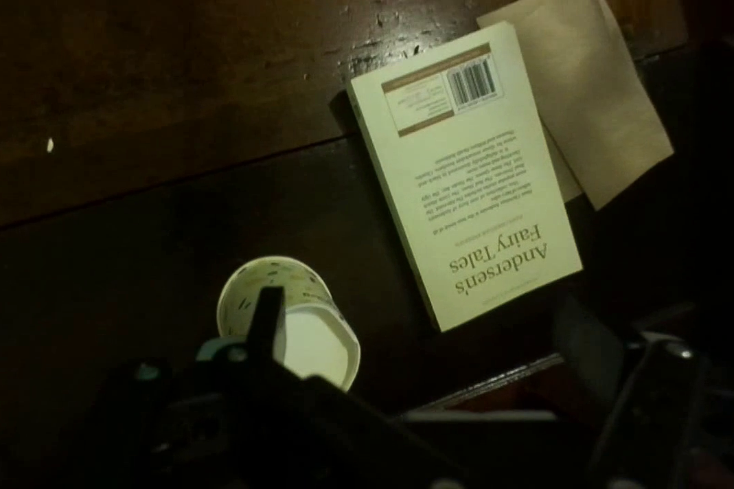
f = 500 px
In pixel coordinates with the origin at the top-left and y increasing downward, which has the smaller y value: the white book near (443, 105) or the cup near (321, 349)? Answer in JSON.
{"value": "the white book"}
Would denying that the white book near (443, 105) is to the right of the cup near (321, 349) be a mistake? Answer in JSON.
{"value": "yes"}
If image x increased to the left instead, would the x of the white book near (443, 105) minus the x of the cup near (321, 349) be negative or positive? Answer in JSON.
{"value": "negative"}
With y measured downward from the top of the image, whose center has the lower y number, the cup near (321, 349) or the white book near (443, 105)? Answer in JSON.
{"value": "the white book"}
